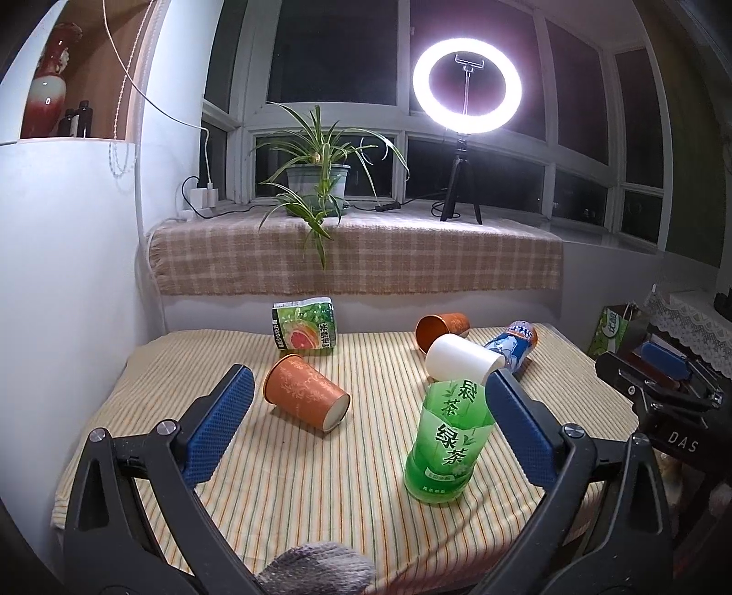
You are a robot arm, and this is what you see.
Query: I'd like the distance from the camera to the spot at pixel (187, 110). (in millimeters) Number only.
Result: 518
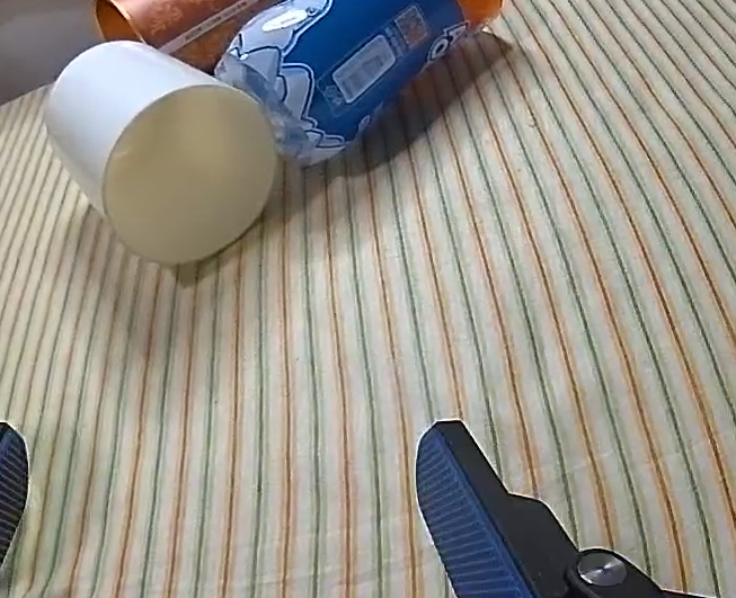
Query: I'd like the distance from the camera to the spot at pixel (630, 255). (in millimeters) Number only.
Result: 221
